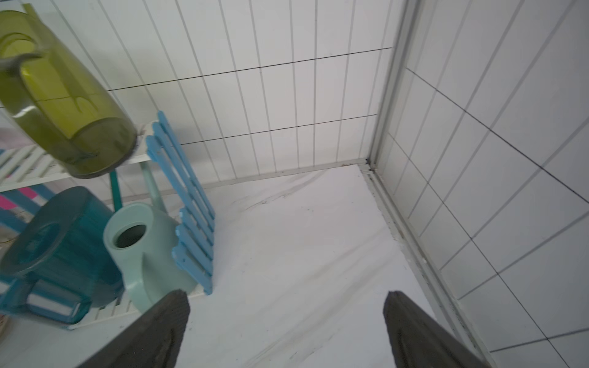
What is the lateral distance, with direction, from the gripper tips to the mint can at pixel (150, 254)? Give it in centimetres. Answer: 22.7 to the left
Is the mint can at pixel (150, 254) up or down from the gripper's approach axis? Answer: down
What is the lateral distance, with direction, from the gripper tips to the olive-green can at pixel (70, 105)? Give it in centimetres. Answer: 27.2 to the left
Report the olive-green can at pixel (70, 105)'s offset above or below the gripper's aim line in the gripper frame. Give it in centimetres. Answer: 5.6 up
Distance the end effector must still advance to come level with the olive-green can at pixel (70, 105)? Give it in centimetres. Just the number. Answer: 20.3
